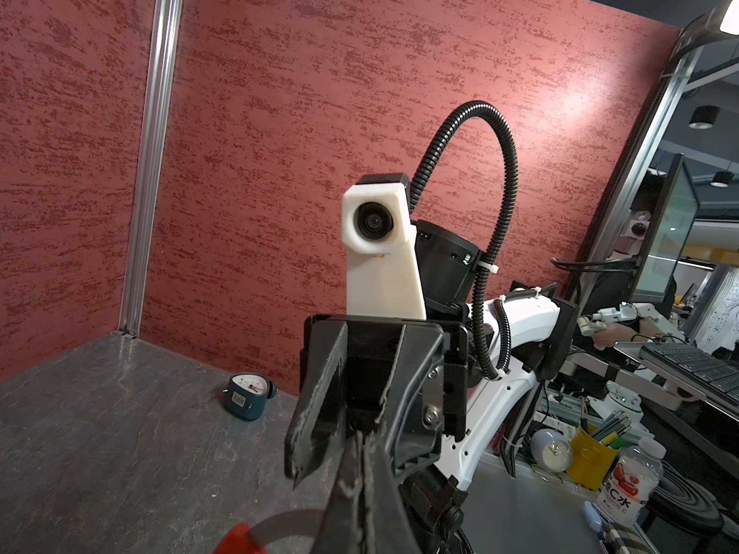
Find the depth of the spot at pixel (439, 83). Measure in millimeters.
Its depth is about 660 mm.
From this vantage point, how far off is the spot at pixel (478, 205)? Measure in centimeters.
Looks like 70.2 cm.
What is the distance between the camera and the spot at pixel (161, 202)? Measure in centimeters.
Maybe 76.2 cm.
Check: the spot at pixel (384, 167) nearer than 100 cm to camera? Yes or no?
Yes
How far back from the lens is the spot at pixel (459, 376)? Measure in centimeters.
The spot at pixel (459, 376) sits about 18.8 cm away.
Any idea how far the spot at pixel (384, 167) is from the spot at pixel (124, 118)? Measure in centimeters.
Just about 56.3 cm.
